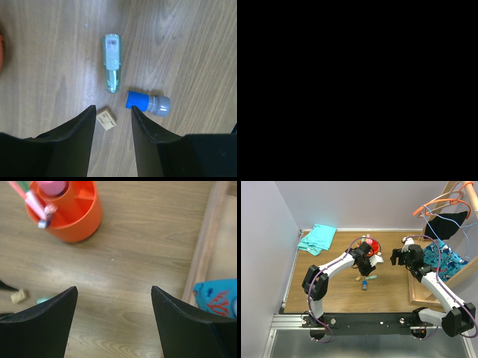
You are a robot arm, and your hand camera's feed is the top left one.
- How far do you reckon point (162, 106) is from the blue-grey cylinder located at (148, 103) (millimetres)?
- 21 millimetres
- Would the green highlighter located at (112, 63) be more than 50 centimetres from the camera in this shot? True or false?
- False
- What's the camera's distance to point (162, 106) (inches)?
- 8.4 inches
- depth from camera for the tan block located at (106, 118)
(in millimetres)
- 234 millimetres
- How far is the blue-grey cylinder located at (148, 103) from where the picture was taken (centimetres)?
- 21.3 centimetres
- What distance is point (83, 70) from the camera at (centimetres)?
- 22.1 centimetres
